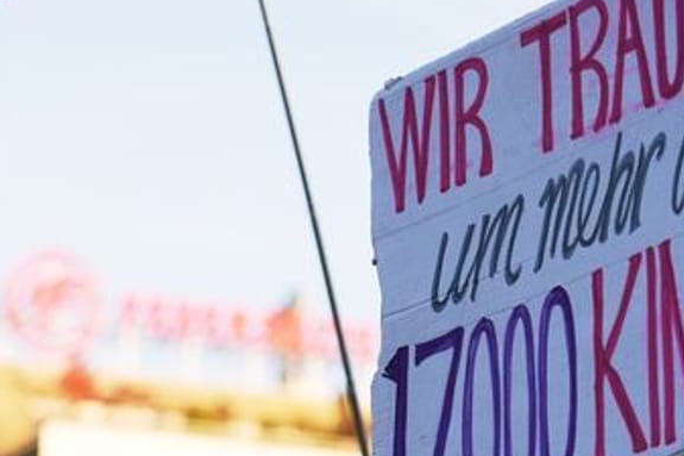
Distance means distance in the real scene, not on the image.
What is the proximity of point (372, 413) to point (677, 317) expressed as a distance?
89 cm

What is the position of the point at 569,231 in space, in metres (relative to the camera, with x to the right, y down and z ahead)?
(0.28, 0.00, 6.47)

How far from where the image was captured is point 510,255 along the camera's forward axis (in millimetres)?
6618

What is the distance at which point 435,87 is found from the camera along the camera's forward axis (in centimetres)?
698

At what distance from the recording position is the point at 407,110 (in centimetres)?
704

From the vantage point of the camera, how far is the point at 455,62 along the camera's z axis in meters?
6.94

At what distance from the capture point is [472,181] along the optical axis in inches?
268

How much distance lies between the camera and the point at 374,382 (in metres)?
6.84

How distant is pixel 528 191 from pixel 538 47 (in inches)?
7.6

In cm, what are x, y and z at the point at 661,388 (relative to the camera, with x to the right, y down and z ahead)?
(37, 19, 608)

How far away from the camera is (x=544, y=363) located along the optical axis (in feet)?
21.2

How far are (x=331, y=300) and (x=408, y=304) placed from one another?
145 centimetres

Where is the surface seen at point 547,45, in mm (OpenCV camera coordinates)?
(263, -232, 6648)

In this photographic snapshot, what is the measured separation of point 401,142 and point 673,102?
2.83 feet

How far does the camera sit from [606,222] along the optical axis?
636 cm

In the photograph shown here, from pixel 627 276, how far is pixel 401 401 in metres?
0.65

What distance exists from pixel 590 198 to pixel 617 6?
25cm

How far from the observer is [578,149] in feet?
21.3
